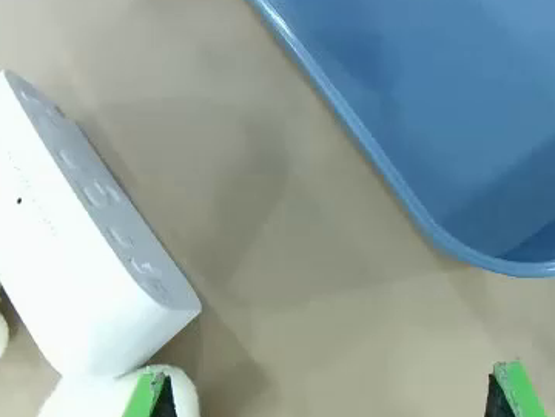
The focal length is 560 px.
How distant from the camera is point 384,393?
231 millimetres

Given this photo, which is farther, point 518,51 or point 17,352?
point 17,352

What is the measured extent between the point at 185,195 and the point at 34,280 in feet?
0.29

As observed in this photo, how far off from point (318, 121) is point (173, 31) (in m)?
0.09

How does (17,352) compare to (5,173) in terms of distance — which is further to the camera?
(17,352)

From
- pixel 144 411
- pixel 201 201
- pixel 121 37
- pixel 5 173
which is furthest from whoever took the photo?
pixel 121 37

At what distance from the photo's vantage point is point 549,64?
23.5cm

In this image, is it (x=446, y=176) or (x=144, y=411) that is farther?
(x=446, y=176)

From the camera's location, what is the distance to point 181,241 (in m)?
0.26

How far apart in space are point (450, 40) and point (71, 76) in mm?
199

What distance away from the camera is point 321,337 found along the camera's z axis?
0.24 meters

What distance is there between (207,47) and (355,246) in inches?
4.91

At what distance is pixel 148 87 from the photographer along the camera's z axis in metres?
0.28

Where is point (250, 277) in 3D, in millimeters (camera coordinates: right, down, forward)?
(-12, 31, 251)

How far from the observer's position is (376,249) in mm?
242

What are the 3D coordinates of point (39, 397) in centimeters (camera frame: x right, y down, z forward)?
(-12.7, 9.6, 26.4)

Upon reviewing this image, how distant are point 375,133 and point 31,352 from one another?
20.5cm

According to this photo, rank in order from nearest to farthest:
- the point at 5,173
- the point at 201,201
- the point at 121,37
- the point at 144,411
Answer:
the point at 144,411 → the point at 5,173 → the point at 201,201 → the point at 121,37

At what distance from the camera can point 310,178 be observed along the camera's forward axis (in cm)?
25.3

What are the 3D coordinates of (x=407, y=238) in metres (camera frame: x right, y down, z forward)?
(0.057, 0.013, 0.240)

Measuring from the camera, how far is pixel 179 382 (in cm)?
22.7

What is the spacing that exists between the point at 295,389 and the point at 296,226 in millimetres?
73

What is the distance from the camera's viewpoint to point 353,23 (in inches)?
10.13
